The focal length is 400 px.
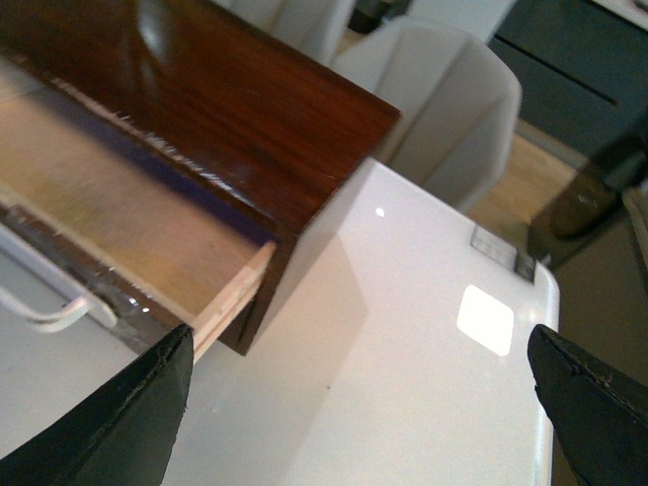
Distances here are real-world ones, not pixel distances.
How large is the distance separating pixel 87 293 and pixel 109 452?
218 mm

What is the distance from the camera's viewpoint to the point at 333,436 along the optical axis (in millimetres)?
429

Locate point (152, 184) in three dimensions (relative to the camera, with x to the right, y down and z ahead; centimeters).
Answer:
(-16.2, -5.9, 37.9)

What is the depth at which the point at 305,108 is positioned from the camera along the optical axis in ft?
1.31

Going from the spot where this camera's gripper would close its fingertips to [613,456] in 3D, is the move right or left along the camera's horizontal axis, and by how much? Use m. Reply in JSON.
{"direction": "right", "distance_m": 0.046}

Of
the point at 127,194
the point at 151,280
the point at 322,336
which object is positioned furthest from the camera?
the point at 322,336

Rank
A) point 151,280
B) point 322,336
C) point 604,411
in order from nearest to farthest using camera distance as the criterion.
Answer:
1. point 604,411
2. point 151,280
3. point 322,336

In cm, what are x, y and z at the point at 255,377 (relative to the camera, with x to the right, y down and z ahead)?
(-7.4, 14.1, 43.8)

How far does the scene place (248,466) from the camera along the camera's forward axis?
1.255 feet

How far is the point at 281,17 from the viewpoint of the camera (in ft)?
3.64

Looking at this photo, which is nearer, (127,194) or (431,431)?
(127,194)

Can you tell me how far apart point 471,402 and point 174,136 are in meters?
0.47

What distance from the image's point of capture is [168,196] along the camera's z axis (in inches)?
14.84

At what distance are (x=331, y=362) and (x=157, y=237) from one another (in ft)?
0.83

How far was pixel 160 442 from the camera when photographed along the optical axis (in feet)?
0.27

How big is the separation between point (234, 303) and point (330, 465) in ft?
0.74

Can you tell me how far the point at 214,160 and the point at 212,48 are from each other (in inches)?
6.95

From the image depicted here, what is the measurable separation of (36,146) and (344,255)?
39.5 cm

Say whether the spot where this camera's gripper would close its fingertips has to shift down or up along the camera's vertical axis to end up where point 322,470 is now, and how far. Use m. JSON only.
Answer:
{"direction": "down", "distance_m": 0.202}

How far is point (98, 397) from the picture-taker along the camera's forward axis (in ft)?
0.24

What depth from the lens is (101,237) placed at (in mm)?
329

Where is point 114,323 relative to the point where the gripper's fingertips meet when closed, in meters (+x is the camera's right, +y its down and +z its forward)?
(-0.145, 0.027, 0.162)

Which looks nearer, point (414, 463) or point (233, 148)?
point (233, 148)

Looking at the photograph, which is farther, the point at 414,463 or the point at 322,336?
the point at 322,336

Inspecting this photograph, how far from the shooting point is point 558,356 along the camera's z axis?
0.09m

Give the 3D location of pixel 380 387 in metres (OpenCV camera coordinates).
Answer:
(0.068, 0.170, 0.488)

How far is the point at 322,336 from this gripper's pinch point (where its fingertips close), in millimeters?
413
